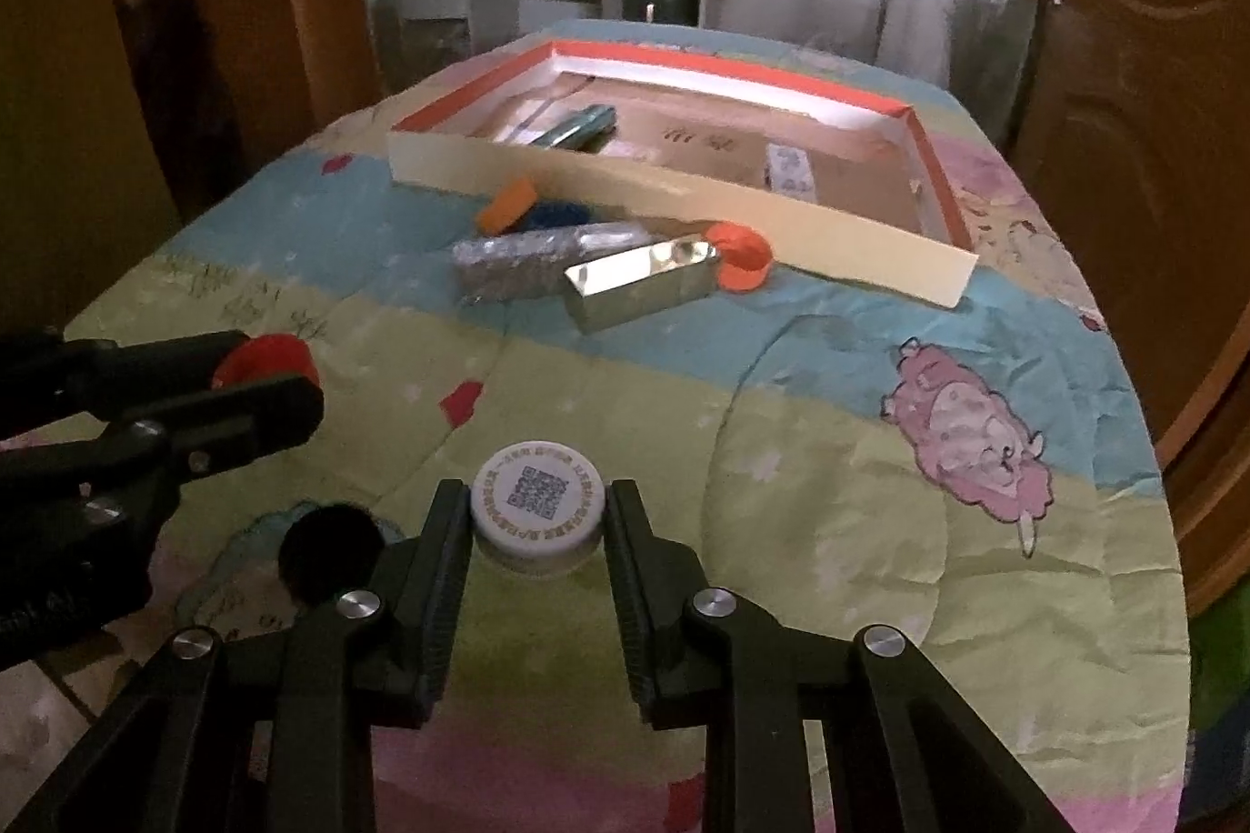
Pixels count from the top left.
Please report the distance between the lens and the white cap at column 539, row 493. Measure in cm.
Approximately 12 centimeters.
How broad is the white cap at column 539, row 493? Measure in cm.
Maybe 3 centimeters.
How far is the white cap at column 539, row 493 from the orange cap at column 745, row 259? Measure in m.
0.14 meters or so.
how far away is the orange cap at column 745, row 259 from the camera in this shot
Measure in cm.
About 21 centimeters from the camera.
